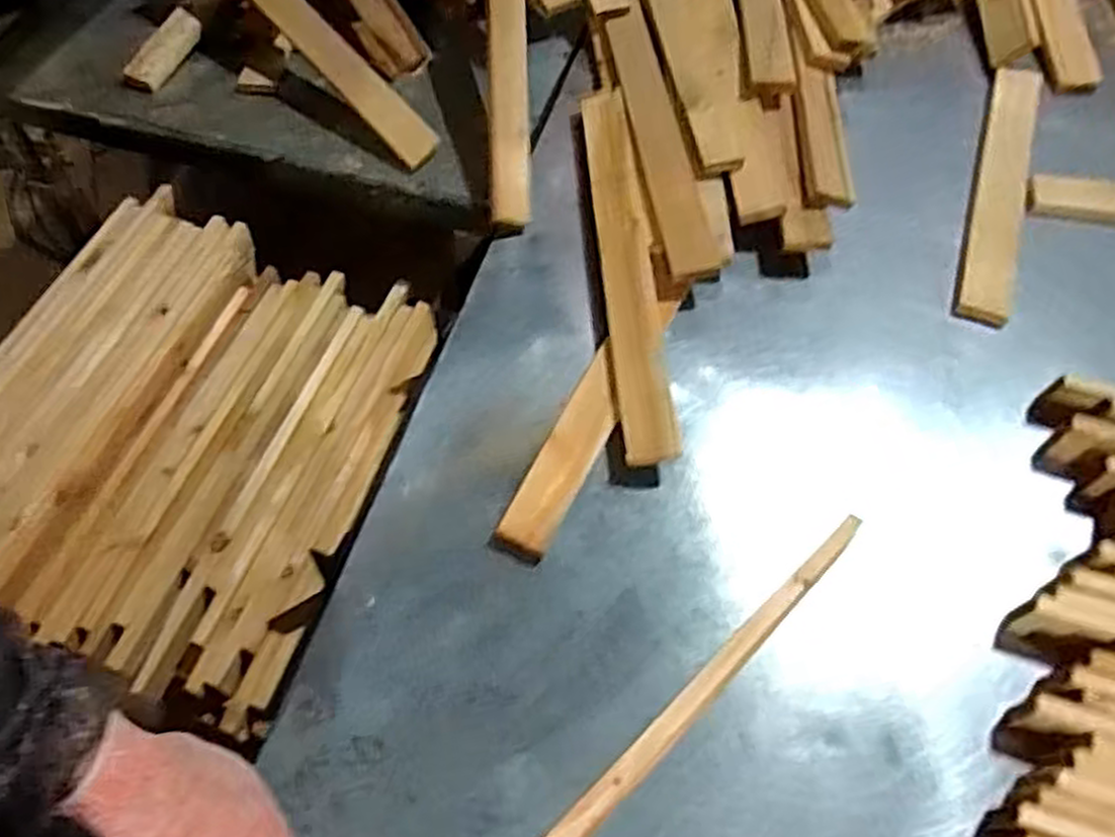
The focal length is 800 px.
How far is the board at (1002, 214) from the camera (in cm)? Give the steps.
Opposite edges: (1018, 69), (979, 324)
True span ≈ 28.6 cm
Apparent span = √((1018 − 979)² + (324 − 69)²) = 258 px
Depth = focal length × true span / apparent span = 800 × 28.6 / 258 = 88.7 cm
